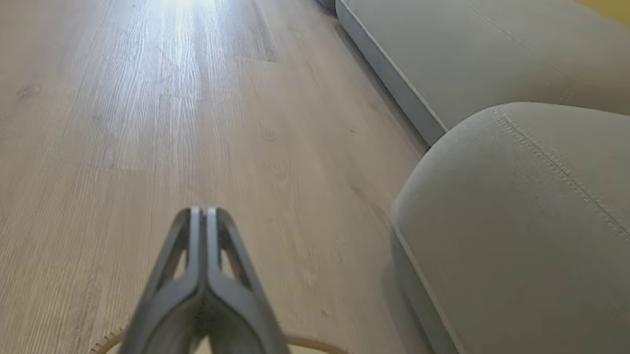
### Taking depth into account, what's the distance between point x=355, y=287 and point x=617, y=339?
Options: 615mm | 377mm
377mm

### Taking depth into account, what's the distance between point x=362, y=341 and point x=126, y=231?
Options: 1245mm | 2238mm | 385mm | 693mm
385mm

### Taking depth into account, what's the distance between point x=23, y=328 and point x=513, y=246?
Options: 572mm | 363mm | 900mm | 1417mm
572mm

### Depth of point x=617, y=339 from the viewer?
Options: 428mm | 214mm | 855mm | 1710mm
428mm

